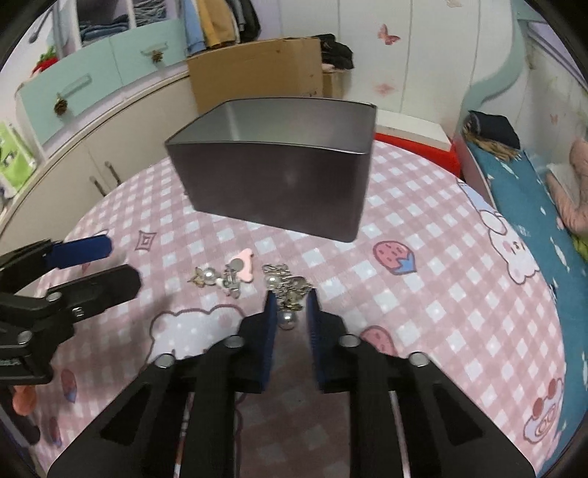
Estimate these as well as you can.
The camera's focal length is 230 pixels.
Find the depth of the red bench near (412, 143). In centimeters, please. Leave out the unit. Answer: 92.9
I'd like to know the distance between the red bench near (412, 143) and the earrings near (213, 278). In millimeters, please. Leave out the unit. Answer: 1150
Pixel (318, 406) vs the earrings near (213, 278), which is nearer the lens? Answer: pixel (318, 406)
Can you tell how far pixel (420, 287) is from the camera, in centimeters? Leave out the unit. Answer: 12.7
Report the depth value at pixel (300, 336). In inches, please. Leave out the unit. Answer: 4.6
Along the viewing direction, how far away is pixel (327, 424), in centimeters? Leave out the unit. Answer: 8.6
